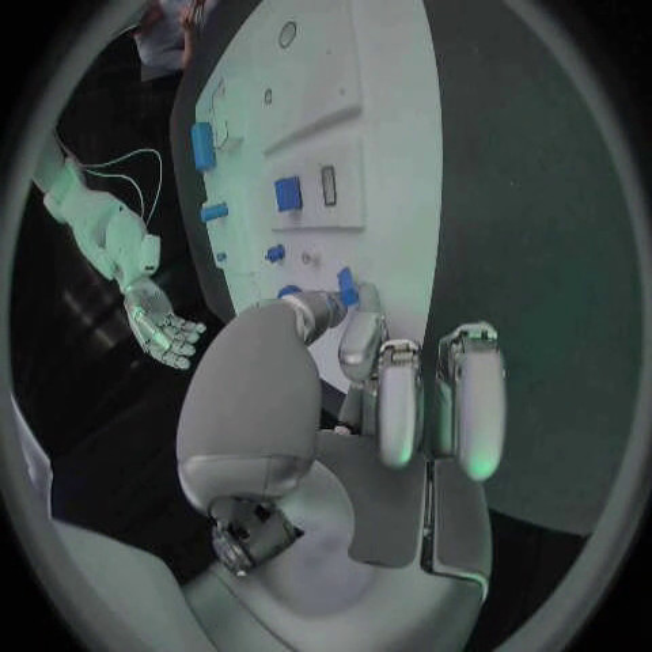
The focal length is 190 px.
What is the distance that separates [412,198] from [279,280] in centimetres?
17.7

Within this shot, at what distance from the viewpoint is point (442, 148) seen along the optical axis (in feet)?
0.25

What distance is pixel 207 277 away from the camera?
1.553ft

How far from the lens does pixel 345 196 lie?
0.12 m

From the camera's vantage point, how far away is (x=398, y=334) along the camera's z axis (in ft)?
0.49

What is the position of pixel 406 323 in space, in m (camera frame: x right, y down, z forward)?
(0.062, -0.001, 0.142)

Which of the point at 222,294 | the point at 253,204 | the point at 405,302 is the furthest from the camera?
the point at 222,294

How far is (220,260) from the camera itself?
0.912 feet

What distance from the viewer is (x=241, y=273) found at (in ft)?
0.91

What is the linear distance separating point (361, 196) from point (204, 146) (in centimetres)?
26.1

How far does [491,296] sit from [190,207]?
592 mm

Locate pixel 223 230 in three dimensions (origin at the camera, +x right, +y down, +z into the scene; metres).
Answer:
(-0.177, -0.126, 0.259)

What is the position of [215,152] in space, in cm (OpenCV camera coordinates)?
(-17.5, -21.1, 20.0)

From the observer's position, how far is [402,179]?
0.10 m

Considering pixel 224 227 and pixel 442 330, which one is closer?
pixel 442 330

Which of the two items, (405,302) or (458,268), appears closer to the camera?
(458,268)

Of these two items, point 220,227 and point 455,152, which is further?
point 220,227

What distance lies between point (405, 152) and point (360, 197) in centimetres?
4.0

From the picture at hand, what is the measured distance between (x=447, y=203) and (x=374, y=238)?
56mm

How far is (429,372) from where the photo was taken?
5.74 inches

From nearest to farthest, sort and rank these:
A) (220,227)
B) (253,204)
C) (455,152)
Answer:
(455,152)
(253,204)
(220,227)

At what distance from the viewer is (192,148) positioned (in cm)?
25.6

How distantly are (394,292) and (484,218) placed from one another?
0.08 metres
